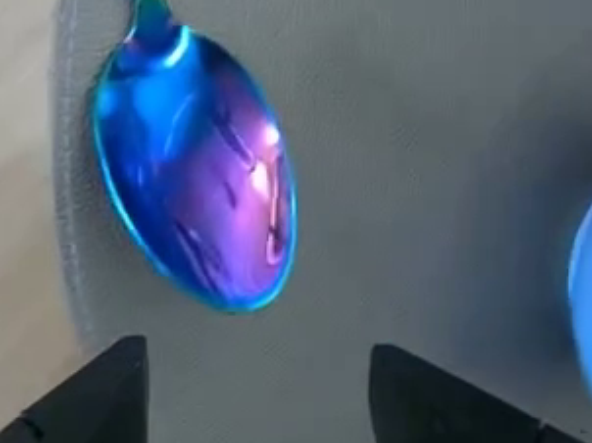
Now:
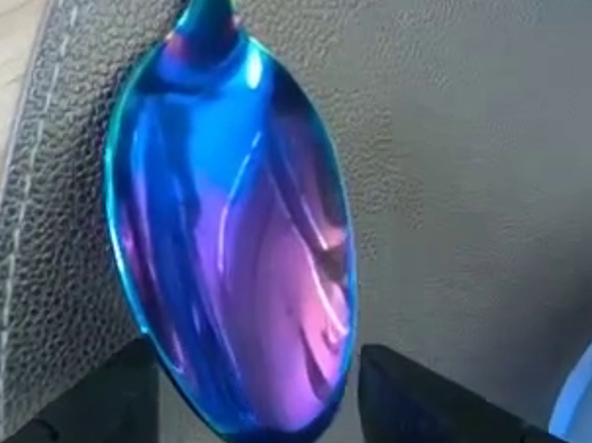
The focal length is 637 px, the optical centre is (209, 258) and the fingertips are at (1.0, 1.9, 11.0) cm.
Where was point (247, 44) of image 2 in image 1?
[182, 30]
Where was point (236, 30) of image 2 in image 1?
[173, 26]
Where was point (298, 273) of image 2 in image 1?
[238, 178]
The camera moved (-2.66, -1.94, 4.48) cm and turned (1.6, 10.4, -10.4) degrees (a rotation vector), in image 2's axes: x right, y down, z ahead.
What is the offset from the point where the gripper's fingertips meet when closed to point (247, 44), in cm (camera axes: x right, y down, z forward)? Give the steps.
In image 1: (182, 30)
Lens distortion: small
Without the rotation = (182, 30) rotated by (-1.6, -10.4, 10.4) degrees = (106, 34)
Parallax in x = 106 − 247 = -141 px
Pixels from centre = 106 − 209 = -103 px
Depth = (focal length × move right − pixels from centre × move ahead) ÷ parallax = (637 × (-2.66) − (-103) × 4.48) ÷ (-141) = (-1694.42 − (-461.44)) ÷ (-141) = -1232.98 ÷ (-141) = 8.7 cm
Right of the camera = (x − centre x) × depth ÷ focal length = (247 − 209) × 8.7 ÷ 637 = 0.5 cm
Down from the camera = (y − centre y) × depth ÷ focal length = (44 − 258) × 8.7 ÷ 637 = -2.9 cm
Offset = (right, down, depth) − fingertips = (0.5, -2.9, 8.7) − (1.0, 1.9, 11.0) = (-0.5, -4.8, -2.3) cm
Between the fingers? no
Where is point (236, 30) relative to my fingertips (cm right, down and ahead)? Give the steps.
In image 1: (173, 26)
Lens distortion: small
Without the rotation = (173, 26) rotated by (-1.6, -10.4, 10.4) degrees = (98, 28)
Parallax in x = 98 − 236 = -138 px
Pixels from centre = 98 − 209 = -111 px
Depth = (focal length × move right − pixels from centre × move ahead) ÷ parallax = (637 × (-2.66) − (-111) × 4.48) ÷ (-138) = (-1694.42 − (-497.28)) ÷ (-138) = -1197.14 ÷ (-138) = 8.7 cm
Right of the camera = (x − centre x) × depth ÷ focal length = (236 − 209) × 8.7 ÷ 637 = 0.4 cm
Down from the camera = (y − centre y) × depth ÷ focal length = (30 − 258) × 8.7 ÷ 637 = -3.1 cm
Offset = (right, down, depth) − fingertips = (0.4, -3.1, 8.7) − (1.0, 1.9, 11.0) = (-0.6, -5.0, -2.3) cm
Between the fingers? no
